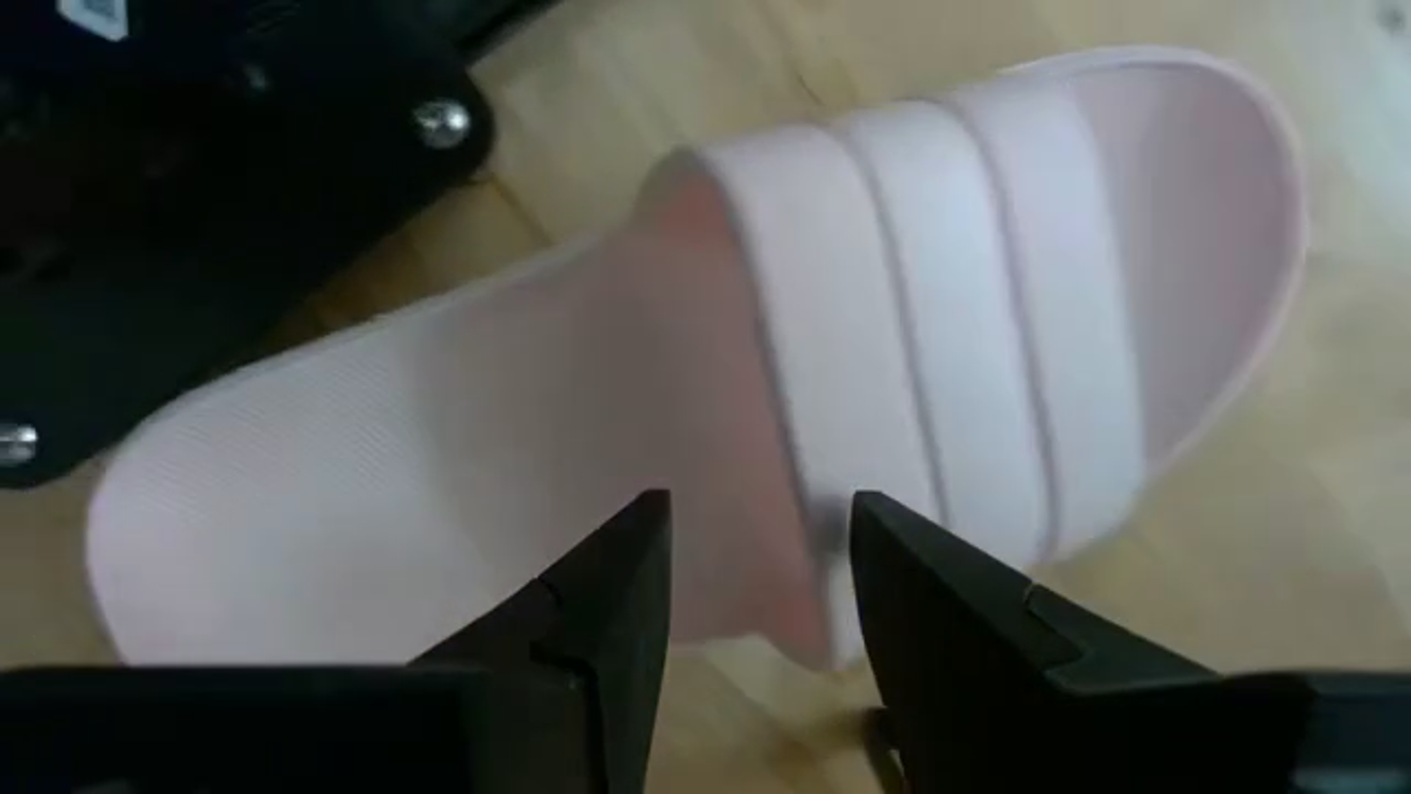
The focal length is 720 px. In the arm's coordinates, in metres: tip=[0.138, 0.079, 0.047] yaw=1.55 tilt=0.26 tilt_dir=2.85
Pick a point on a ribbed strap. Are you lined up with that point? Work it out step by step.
Ribbed strap: at (968, 331)
Spot straight below the gripper: (772, 520)
Error right in the picture: about 0.032 m
Error up in the picture: about 0.030 m
Picture right, in the arm's axes = (cos(yaw), sin(yaw)) = (cos(1.55), sin(1.55)) = (0.021, 1.000)
Picture up, in the arm's axes = (-sin(yaw), cos(yaw)) = (-1.000, 0.021)
Move = error right * picture right + error up * picture up = 0.032 * (0.021, 1.000) + 0.030 * (-1.000, 0.021) = (-0.029, 0.033) m
Goal = tip + move = (0.138, 0.079) + (-0.029, 0.033) = (0.109, 0.112) m
Distance to move = sqrt((-0.029)^2 + 0.033^2) = 0.044 m
Lined up (within 0.02 m)? 0.044 >= 0.02, so no
